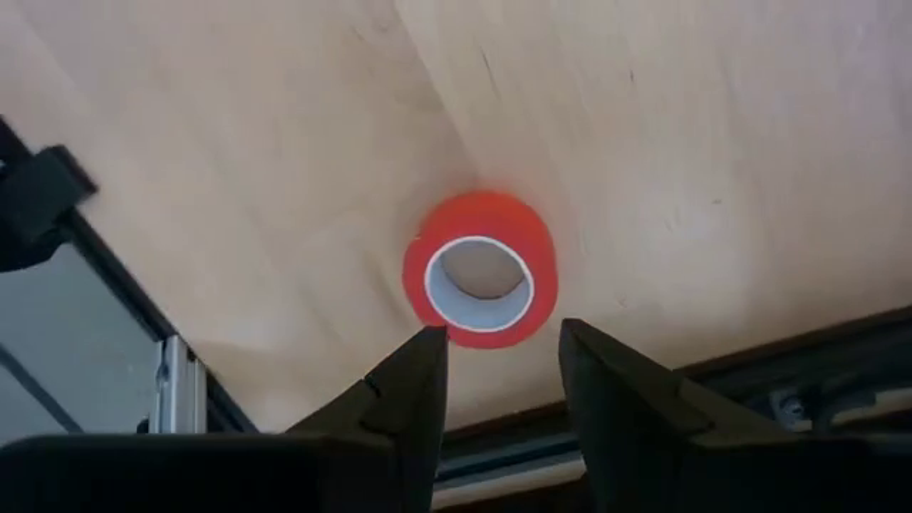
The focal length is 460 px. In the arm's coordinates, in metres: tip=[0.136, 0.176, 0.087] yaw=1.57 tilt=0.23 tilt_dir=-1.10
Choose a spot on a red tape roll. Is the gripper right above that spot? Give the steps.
Red tape roll: at (485, 271)
Spot straight below the gripper: (521, 237)
Error right in the image ≈ -0.015 m
Error up in the image ≈ -0.025 m
Image right, in the arm's axes = (cos(yaw), sin(yaw)) = (cos(1.57), sin(1.57)) = (0.001, 1.000)
Image up, in the arm's axes = (-sin(yaw), cos(yaw)) = (-1.000, 0.001)
Move = error right * image right + error up * image up = -0.015 * (0.001, 1.000) + (-0.025) * (-1.000, 0.001) = (0.025, -0.015) m
New position = tip + move = (0.136, 0.176) + (0.025, -0.015) = (0.161, 0.161) m
Length of the move = sqrt(0.025^2 + (-0.015)^2) = 0.029 m
Lined up (within 0.02 m)? 0.029 >= 0.02, so no
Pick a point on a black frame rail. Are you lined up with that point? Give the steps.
Black frame rail: at (855, 362)
Spot straight below the gripper: (521, 237)
Error right in the image ≈ 0.124 m
Error up in the image ≈ -0.043 m
Image right, in the arm's axes = (cos(yaw), sin(yaw)) = (cos(1.57), sin(1.57)) = (0.001, 1.000)
Image up, in the arm's axes = (-sin(yaw), cos(yaw)) = (-1.000, 0.001)
Move = error right * image right + error up * image up = 0.124 * (0.001, 1.000) + (-0.043) * (-1.000, 0.001) = (0.043, 0.124) m
New position = tip + move = (0.136, 0.176) + (0.043, 0.124) = (0.179, 0.300) m
Length of the move = sqrt(0.043^2 + 0.124^2) = 0.131 m
Lined up (within 0.02 m)? 0.131 >= 0.02, so no
